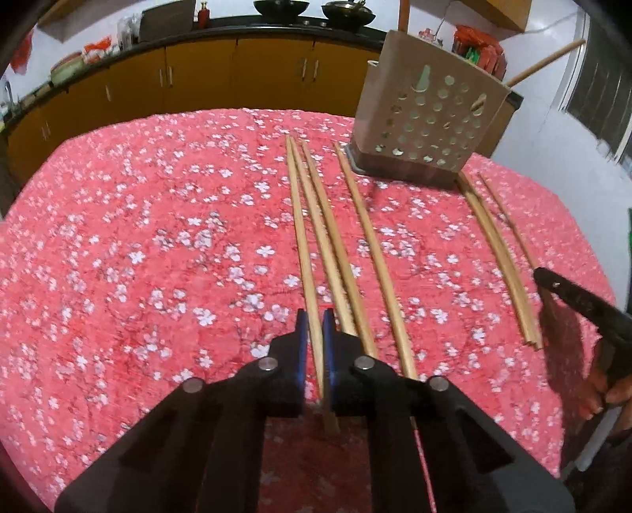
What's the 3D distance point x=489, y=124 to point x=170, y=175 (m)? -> 0.313m.
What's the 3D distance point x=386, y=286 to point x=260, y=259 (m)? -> 0.080m.
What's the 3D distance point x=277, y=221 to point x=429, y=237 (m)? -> 0.123m.
